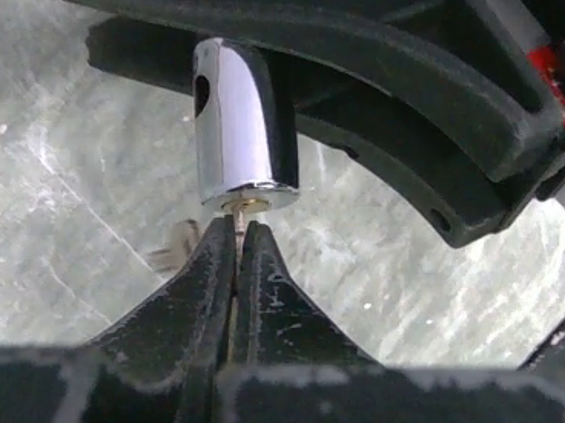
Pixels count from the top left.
Between the surface at x=122, y=164 and the surface at x=341, y=42, the one lying at greater depth is the surface at x=122, y=164.
Between the surface at x=65, y=272 and the surface at x=539, y=196, the one lying at greater depth is the surface at x=65, y=272.
Between the surface at x=229, y=172 and the surface at x=496, y=313, the one lying at greater depth is the surface at x=496, y=313.
Relative to the camera, the surface at x=237, y=137 sits at a depth of 15 cm.
The surface at x=65, y=272 lies at a distance from the surface at x=539, y=196 of about 15 cm.
The distance from the surface at x=122, y=164 to the surface at x=341, y=42 is 10 cm.
